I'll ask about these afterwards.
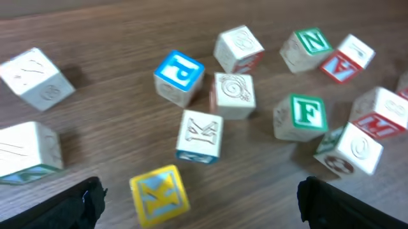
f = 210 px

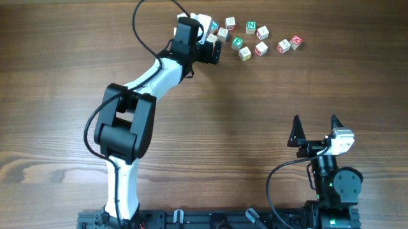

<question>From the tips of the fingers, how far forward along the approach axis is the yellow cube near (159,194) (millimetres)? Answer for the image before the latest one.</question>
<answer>23 mm</answer>
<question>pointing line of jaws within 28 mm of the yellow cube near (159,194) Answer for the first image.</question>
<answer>nope</answer>
